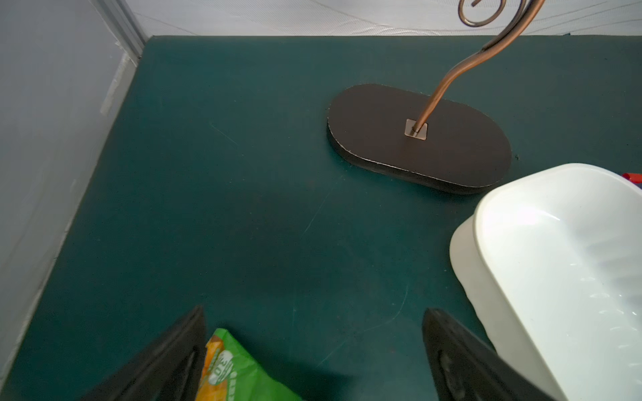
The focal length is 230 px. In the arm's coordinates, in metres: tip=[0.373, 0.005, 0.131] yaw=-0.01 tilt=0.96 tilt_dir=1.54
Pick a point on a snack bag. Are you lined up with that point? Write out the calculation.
Snack bag: pixel (235, 378)
Spot straight below the gripper: (315, 322)
Error right in the picture ≈ -0.059 m
Error up in the picture ≈ -0.033 m
Picture right, in the arm's axes = (cos(yaw), sin(yaw)) = (cos(-0.01), sin(-0.01)) = (1.000, -0.010)
Picture up, in the arm's axes = (-sin(yaw), cos(yaw)) = (0.010, 1.000)
Move = error right × picture right + error up × picture up = -0.059 × (1.000, -0.010) + (-0.033) × (0.010, 1.000) = (-0.059, -0.032) m
Target = tip + move = (0.373, 0.005) + (-0.059, -0.032) = (0.314, -0.027) m
Distance to move = √((-0.059)² + (-0.032)²) = 0.067 m
Lined up (within 0.02 m)? 0.067 ≥ 0.02, so no
